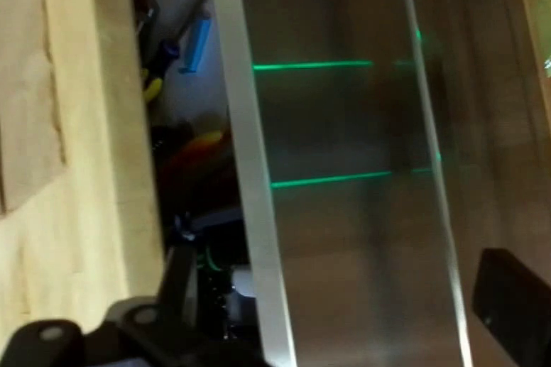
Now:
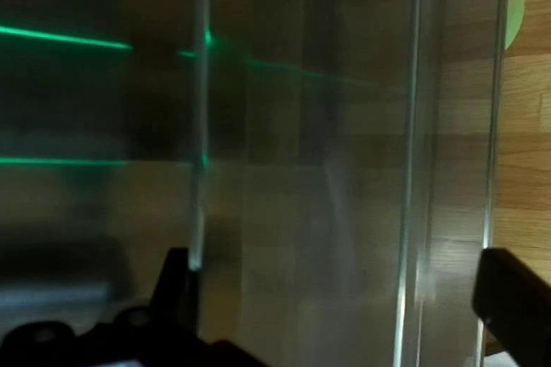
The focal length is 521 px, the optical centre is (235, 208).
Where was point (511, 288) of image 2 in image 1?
on the gripper
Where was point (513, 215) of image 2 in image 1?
out of view
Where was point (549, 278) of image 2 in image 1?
out of view
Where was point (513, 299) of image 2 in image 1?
on the gripper
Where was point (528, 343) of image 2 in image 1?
on the gripper
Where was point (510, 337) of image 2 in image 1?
on the gripper
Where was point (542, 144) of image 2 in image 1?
out of view
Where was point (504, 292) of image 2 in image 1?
on the gripper
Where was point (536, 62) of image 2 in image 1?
out of view
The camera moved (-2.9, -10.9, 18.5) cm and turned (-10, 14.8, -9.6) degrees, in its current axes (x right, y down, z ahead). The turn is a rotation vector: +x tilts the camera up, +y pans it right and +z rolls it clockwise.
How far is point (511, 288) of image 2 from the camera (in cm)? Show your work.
Match in image 1: it moves with the camera, so can't triangulate
Depth by eye: about 14.0 cm
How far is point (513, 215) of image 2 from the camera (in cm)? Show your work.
Match in image 1: out of view, so can't triangulate
Depth by eye: about 80.9 cm
